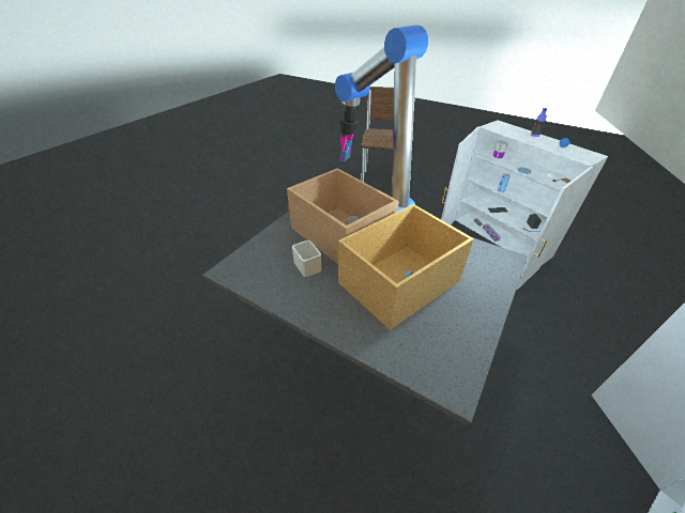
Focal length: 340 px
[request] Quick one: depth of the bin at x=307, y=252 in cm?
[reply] Close to 149 cm.
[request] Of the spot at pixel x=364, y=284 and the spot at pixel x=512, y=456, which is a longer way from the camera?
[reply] The farther one is the spot at pixel x=512, y=456.
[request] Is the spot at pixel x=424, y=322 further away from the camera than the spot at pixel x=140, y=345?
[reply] No
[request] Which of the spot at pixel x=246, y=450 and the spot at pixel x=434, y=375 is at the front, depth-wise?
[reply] The spot at pixel x=434, y=375 is nearer the lens.
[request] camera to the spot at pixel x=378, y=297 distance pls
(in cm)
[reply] About 118 cm.
